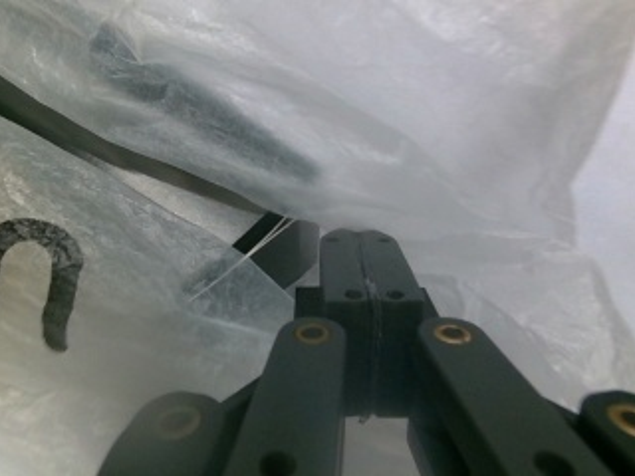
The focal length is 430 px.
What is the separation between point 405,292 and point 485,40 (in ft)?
0.55

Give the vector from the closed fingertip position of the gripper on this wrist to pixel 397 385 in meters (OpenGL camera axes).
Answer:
(0.007, -0.022, 0.028)

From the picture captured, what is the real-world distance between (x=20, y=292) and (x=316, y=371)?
0.12 metres

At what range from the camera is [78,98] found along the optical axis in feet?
0.55

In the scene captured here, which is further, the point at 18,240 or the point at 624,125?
the point at 624,125

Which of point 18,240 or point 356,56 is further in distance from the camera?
point 356,56

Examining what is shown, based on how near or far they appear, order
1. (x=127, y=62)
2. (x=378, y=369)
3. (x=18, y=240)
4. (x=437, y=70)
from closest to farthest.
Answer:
(x=378, y=369) < (x=18, y=240) < (x=127, y=62) < (x=437, y=70)

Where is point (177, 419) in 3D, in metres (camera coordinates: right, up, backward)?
(-0.018, -0.024, -0.056)

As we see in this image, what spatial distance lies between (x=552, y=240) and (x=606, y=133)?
54 mm

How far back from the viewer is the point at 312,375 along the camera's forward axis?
63 mm

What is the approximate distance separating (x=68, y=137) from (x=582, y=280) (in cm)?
21.4

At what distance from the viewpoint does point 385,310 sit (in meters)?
0.08

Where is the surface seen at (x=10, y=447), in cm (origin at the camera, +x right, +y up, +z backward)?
(-8.4, -5.7, -11.7)

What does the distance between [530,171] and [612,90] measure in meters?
0.06

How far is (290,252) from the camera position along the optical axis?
0.16 meters

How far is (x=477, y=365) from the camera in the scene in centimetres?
6.5

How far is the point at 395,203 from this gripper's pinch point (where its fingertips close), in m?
0.08

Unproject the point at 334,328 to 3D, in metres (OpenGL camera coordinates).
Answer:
(0.003, -0.015, -0.074)

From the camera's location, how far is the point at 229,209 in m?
0.17

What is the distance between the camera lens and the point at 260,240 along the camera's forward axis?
0.522ft

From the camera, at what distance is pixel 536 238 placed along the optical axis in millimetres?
186

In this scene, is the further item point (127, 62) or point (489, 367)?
point (127, 62)

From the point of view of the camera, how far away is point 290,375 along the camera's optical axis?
0.203ft

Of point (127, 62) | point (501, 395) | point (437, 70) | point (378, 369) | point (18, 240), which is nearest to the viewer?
point (501, 395)

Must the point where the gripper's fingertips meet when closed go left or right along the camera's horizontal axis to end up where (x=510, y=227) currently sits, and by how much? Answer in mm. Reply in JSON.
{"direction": "right", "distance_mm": 76}

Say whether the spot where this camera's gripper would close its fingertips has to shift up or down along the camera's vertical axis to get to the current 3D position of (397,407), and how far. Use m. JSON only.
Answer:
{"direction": "down", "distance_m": 0.027}

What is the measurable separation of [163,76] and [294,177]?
2.58 inches
